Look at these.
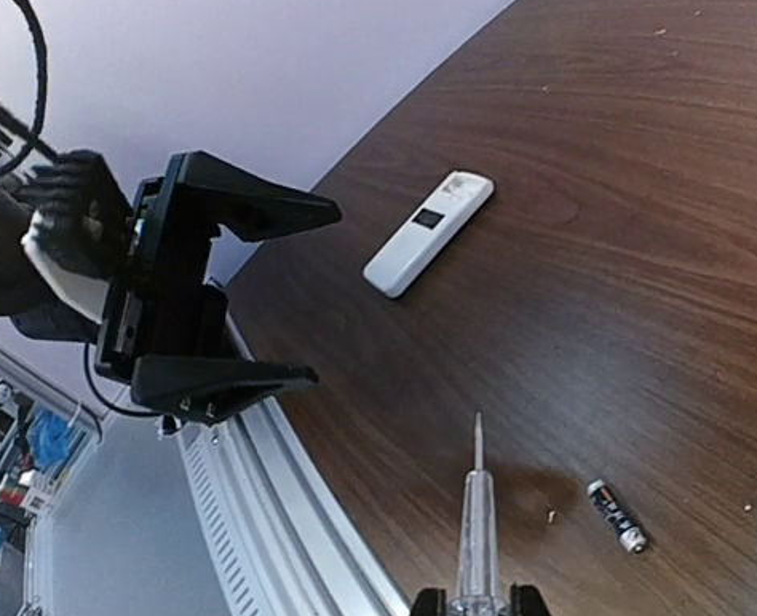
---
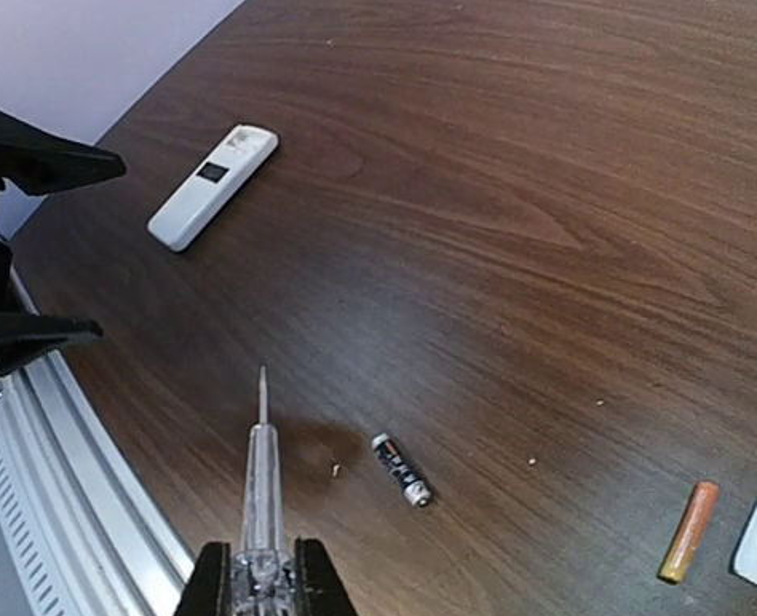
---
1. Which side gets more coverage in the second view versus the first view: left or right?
right
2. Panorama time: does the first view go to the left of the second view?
yes
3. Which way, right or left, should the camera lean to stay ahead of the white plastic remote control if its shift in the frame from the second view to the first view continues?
right
